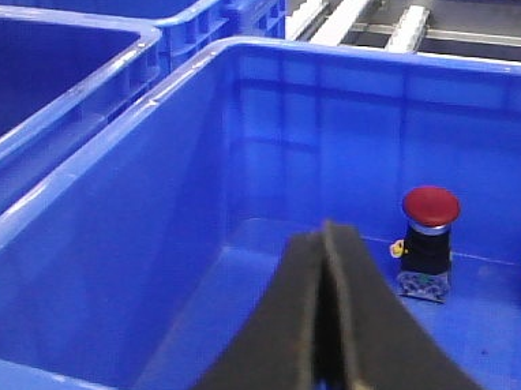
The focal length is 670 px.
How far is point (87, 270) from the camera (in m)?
0.337
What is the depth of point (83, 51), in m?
0.516
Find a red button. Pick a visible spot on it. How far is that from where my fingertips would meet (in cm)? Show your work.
Where the fingertips would meet: pixel (324, 279), depth ≈ 11.7 cm
Red button: pixel (431, 206), depth ≈ 43.5 cm
Ahead = object depth - fingertip depth = 43.5 - 11.7 = 31.8 cm
Right of the fingertips ≈ 7.2 cm
Down from the fingertips ≈ 3.9 cm
Total distance = √(ahead² + right² + down²) = √(31.8² + 7.2² + 3.9²) = 32.8 cm
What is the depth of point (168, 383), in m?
0.399
